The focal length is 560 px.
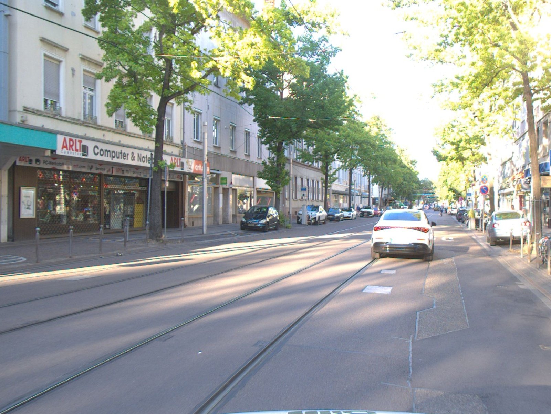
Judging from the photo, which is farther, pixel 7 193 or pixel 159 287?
pixel 7 193

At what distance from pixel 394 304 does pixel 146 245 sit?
1450 cm

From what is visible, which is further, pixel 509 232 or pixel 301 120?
pixel 301 120

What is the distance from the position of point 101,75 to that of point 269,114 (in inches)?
686

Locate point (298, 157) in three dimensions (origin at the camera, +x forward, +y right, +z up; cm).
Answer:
(5792, 240, 491)

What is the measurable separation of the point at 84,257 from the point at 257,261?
225 inches

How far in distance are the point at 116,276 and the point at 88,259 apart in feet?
17.0

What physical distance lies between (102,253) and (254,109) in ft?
84.8

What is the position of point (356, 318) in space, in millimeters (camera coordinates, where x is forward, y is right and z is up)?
(7707, 1124, -1481)

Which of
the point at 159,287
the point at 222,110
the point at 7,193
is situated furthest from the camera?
the point at 222,110

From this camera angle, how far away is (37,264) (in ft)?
51.6

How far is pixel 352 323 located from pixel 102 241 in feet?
57.3

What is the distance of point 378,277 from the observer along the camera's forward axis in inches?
475

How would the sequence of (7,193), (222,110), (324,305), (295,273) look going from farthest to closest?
(222,110), (7,193), (295,273), (324,305)

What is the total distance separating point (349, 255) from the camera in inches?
693

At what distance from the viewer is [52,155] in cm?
2131

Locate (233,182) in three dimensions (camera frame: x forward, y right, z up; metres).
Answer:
(44.12, -3.31, 1.86)

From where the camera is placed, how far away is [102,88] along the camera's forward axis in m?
27.2

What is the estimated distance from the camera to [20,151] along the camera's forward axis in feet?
69.1

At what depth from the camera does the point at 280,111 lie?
119ft

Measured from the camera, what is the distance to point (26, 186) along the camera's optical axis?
879 inches

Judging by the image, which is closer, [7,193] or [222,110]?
[7,193]

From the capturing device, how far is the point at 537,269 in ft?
46.9
